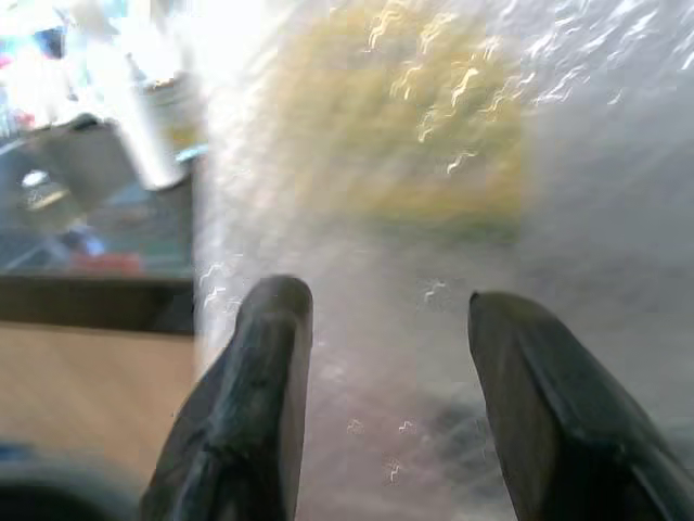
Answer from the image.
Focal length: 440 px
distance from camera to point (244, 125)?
15.4cm.
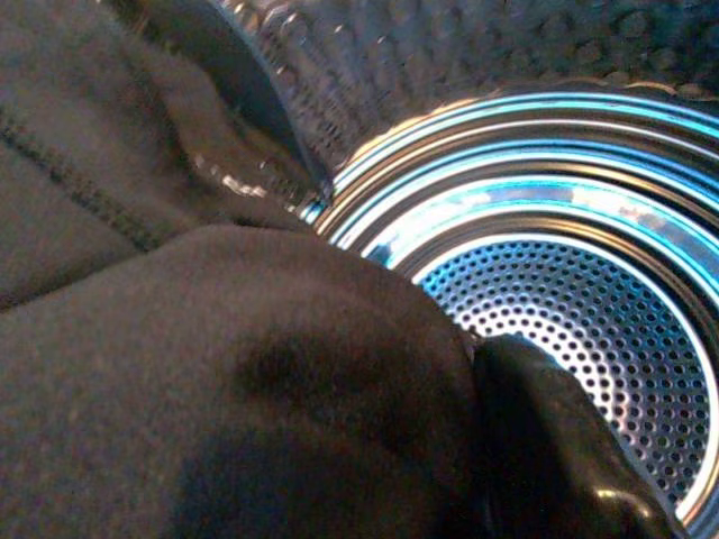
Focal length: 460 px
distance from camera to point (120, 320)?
5.8cm.
